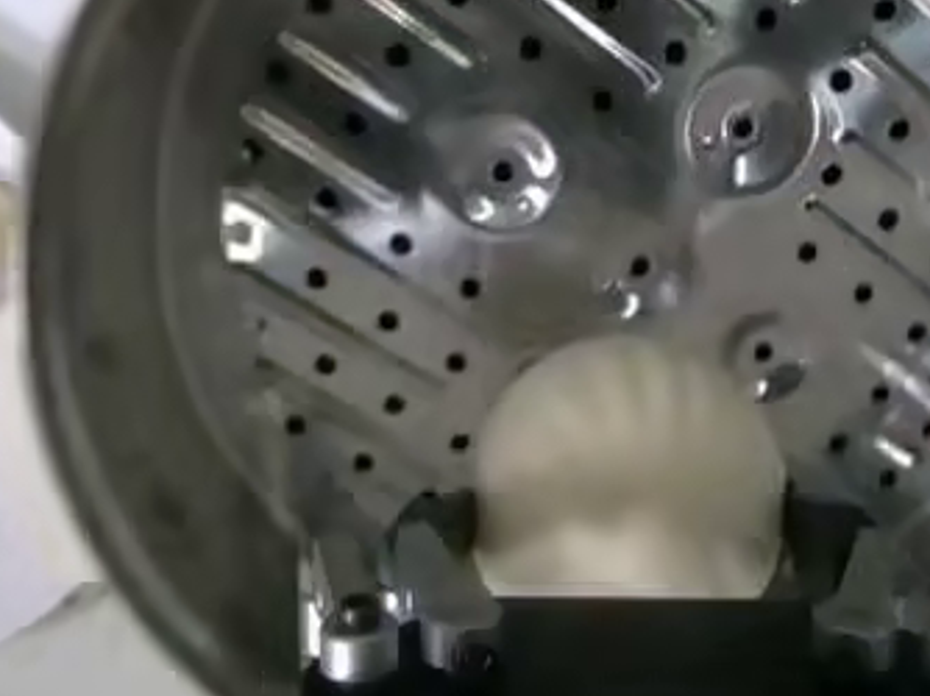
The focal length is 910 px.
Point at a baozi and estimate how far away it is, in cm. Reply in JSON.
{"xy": [625, 463], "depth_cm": 22.0}
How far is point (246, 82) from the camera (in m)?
0.250
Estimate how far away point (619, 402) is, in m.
0.227
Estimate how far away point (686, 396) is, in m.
0.229
